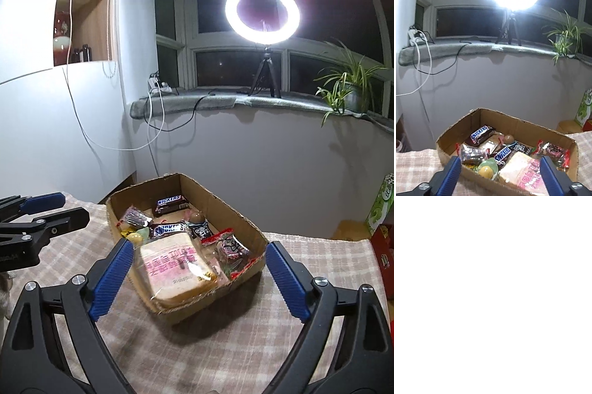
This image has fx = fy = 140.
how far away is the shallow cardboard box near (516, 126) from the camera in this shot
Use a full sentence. The camera depth at the shallow cardboard box near (516, 126) is 33.3 cm.
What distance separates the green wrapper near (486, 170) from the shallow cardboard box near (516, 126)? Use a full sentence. In the real scene, the green wrapper near (486, 170) and the shallow cardboard box near (516, 126) are separated by 14.2 cm, point to point.
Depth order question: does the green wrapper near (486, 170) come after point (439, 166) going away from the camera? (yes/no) no
